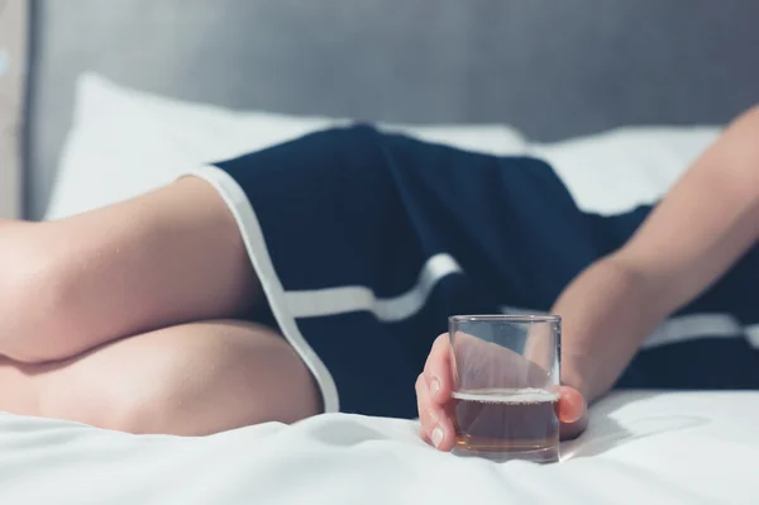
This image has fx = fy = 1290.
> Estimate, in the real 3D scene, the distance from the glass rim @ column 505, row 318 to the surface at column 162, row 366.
0.257 meters
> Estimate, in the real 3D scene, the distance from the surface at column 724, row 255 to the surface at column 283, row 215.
0.441 meters
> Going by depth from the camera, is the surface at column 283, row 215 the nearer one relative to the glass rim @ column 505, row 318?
no
